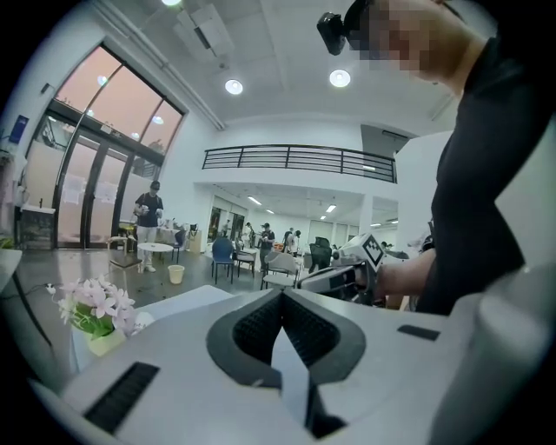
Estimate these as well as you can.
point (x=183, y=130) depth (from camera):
3.05 meters
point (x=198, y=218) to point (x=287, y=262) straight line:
3.96 meters
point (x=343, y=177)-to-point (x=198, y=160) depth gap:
0.81 meters
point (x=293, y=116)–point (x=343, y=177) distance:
2.74 meters
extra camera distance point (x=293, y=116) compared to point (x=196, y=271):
1.08 meters
